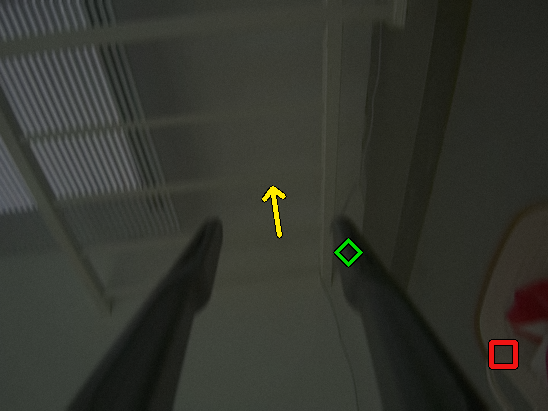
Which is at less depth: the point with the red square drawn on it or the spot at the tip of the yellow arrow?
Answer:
the point with the red square drawn on it
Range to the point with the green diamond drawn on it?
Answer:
3.5 inches
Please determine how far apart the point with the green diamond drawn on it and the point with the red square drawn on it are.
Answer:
20.1 inches
